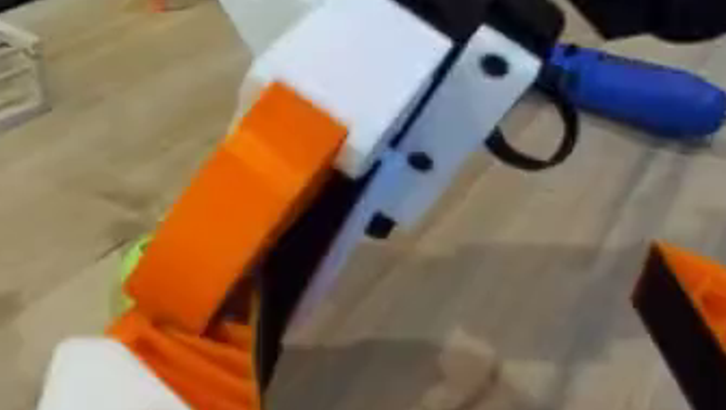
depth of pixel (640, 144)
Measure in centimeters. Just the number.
60.2
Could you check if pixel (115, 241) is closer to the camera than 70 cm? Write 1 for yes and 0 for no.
1
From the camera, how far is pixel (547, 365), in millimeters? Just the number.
404
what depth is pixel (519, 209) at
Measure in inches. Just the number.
20.3
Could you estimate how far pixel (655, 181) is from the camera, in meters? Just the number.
0.561
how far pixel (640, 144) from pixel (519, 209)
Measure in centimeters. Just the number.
14.1
